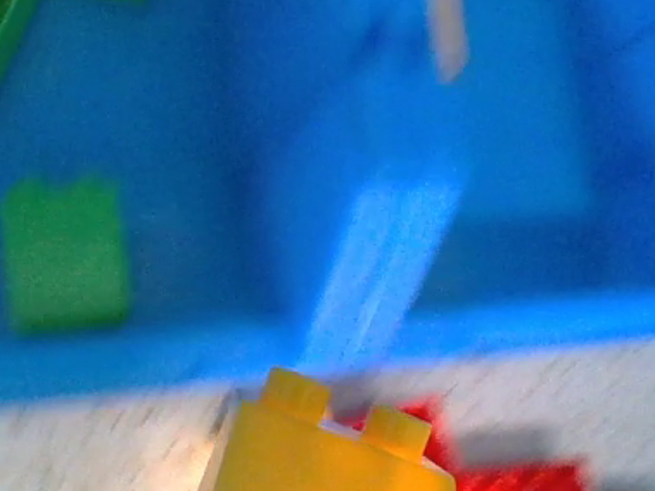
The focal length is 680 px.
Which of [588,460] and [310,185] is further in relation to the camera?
[588,460]

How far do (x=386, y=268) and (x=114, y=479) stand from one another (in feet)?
0.392

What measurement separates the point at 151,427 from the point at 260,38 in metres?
0.126

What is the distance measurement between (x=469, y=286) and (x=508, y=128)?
0.070 metres

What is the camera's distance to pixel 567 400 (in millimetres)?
268

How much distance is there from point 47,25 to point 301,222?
5.06 inches

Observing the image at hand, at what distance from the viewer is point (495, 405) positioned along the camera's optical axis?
0.843ft

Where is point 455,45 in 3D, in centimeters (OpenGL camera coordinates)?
(5.0, 7.8, -27.5)

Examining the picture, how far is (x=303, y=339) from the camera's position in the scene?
170mm

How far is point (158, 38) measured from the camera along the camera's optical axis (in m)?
0.241

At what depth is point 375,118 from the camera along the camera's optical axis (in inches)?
5.37

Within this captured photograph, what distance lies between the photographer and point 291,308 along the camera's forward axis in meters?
0.176

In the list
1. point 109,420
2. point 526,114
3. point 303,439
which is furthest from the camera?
point 526,114

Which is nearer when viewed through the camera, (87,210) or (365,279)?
(365,279)

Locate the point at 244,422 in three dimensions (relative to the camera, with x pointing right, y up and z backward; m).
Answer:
(-0.011, -0.024, -0.089)

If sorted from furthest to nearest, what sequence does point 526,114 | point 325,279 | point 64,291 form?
1. point 526,114
2. point 64,291
3. point 325,279

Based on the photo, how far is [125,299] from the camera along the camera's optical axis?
0.612ft

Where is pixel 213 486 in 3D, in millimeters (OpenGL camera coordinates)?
(-14, -29, -78)

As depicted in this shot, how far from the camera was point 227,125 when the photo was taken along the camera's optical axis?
23.7 cm

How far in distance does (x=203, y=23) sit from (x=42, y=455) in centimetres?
15.9

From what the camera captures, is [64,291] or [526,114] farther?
[526,114]

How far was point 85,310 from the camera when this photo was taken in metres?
0.182

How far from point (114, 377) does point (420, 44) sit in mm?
105
